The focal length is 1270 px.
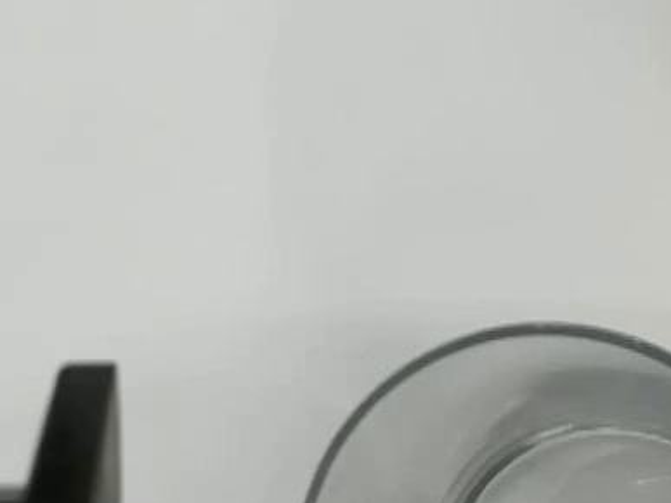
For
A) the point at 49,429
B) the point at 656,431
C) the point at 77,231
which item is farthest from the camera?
the point at 77,231

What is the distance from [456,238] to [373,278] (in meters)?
0.02

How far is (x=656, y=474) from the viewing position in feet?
0.92

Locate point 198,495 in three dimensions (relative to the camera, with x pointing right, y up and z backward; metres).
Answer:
(-0.034, -0.061, -0.314)

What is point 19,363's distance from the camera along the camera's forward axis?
34.2cm

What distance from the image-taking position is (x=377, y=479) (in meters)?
0.30

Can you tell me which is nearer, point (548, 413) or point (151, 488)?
point (548, 413)

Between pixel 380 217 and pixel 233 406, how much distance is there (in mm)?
60

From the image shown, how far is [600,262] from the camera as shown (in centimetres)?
29.8

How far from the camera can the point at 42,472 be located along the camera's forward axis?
126 mm

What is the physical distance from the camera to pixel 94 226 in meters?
0.35

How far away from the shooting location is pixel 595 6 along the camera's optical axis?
0.32 meters

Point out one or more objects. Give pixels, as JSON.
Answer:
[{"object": "glass", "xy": [373, 472]}]

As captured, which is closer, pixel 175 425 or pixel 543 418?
pixel 543 418

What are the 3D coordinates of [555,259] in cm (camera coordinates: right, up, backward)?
(5.1, -0.2, -30.2)

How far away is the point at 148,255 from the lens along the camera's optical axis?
1.110 ft

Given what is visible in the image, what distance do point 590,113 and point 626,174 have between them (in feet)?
0.06
